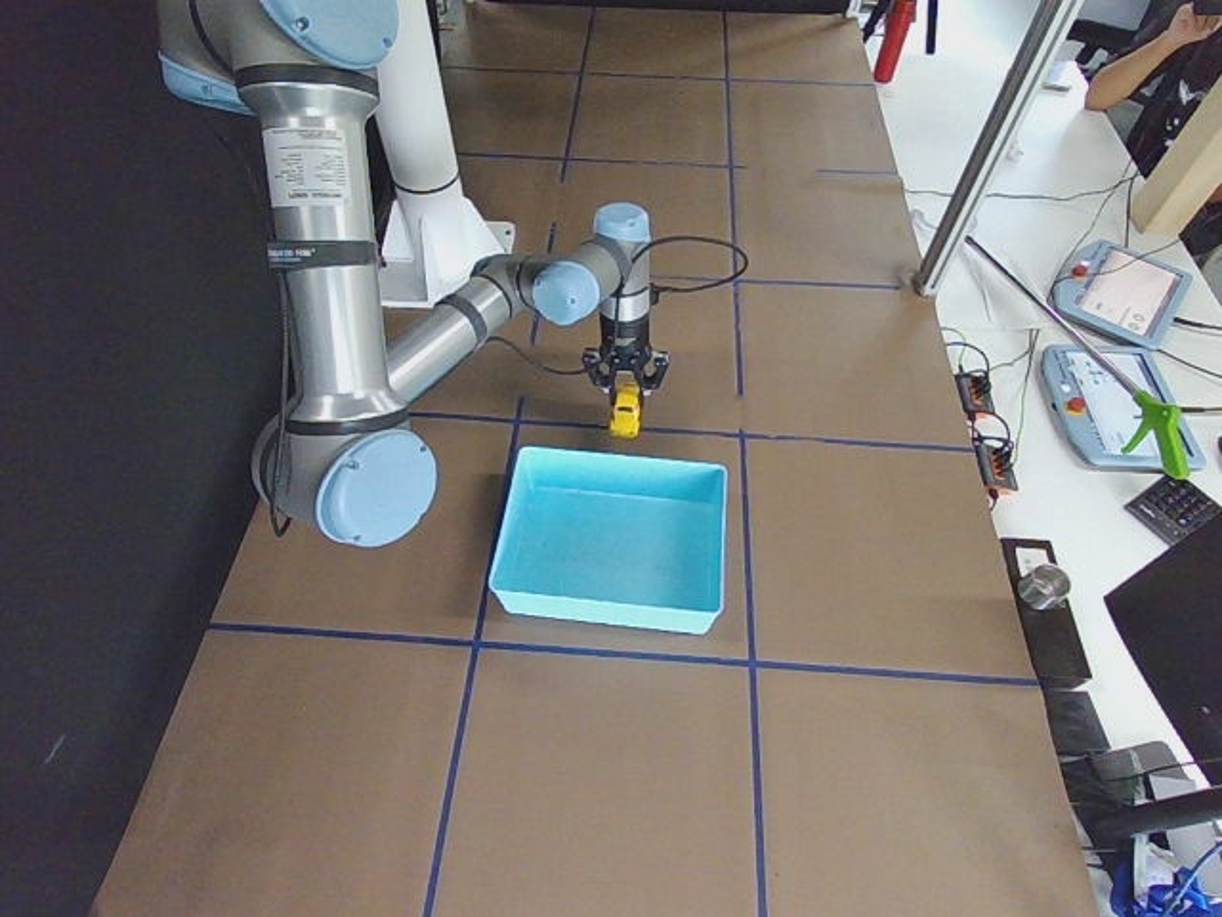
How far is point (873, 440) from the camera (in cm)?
123.1
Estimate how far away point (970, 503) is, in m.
1.159
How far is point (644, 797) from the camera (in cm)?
91.0
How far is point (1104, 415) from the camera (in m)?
1.347
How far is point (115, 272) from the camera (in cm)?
90.1
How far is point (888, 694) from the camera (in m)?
0.982
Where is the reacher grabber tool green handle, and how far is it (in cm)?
(1165, 413), 123.1 cm
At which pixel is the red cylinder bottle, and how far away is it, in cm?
(898, 29), 201.2 cm
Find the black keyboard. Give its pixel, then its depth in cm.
(1167, 507), 126.2 cm
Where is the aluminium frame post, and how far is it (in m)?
(1045, 33), 1.021 m
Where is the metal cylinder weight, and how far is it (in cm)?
(1047, 585), 109.5 cm
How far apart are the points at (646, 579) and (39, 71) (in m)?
0.950
